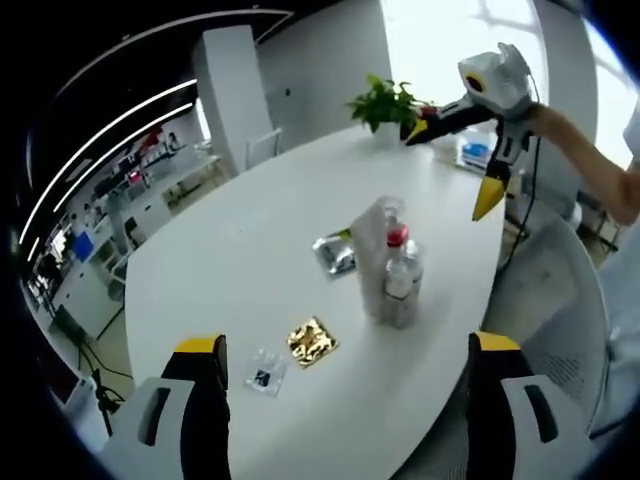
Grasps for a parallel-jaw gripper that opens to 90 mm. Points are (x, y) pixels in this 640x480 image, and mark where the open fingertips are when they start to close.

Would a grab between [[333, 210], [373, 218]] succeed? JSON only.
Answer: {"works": false, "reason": "misses"}

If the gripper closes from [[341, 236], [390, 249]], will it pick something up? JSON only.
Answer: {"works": true}

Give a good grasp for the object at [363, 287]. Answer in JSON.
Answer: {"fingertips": [[347, 237], [435, 231]]}

